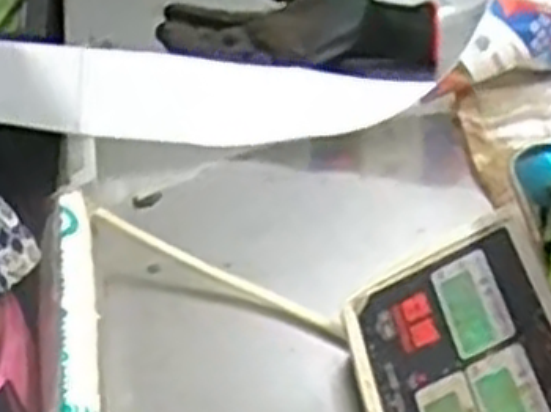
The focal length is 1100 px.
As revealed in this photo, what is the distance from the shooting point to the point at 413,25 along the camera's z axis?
83.9 centimetres

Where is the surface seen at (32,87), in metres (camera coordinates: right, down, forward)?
(-0.171, -0.083, 0.772)

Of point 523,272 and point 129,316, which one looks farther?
point 129,316

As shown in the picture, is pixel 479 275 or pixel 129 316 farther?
pixel 129 316

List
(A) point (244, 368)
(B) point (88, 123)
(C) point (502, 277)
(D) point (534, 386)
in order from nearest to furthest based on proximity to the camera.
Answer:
(D) point (534, 386) → (C) point (502, 277) → (A) point (244, 368) → (B) point (88, 123)

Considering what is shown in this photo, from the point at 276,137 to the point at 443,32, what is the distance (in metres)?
0.155

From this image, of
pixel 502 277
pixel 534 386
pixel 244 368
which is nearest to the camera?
pixel 534 386

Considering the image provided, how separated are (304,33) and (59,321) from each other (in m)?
0.340

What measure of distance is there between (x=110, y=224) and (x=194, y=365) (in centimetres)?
11.1

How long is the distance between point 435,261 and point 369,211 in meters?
0.150

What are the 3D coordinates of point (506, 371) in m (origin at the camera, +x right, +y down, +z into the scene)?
(0.112, 0.081, 0.537)

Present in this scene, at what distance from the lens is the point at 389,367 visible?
57.4 centimetres

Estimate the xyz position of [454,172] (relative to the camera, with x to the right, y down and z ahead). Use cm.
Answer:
(12.4, -2.3, 77.4)

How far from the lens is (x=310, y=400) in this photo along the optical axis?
2.017ft

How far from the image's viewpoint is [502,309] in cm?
56.1

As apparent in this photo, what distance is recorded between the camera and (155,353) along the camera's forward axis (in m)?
0.654

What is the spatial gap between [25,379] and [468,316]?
0.252 metres

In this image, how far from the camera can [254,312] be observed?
66.7 centimetres

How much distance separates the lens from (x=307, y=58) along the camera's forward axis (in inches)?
32.58

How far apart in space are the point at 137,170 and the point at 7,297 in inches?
8.17

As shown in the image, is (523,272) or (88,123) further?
(88,123)

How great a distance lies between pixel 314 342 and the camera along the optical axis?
0.644 meters

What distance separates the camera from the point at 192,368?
64.5 centimetres
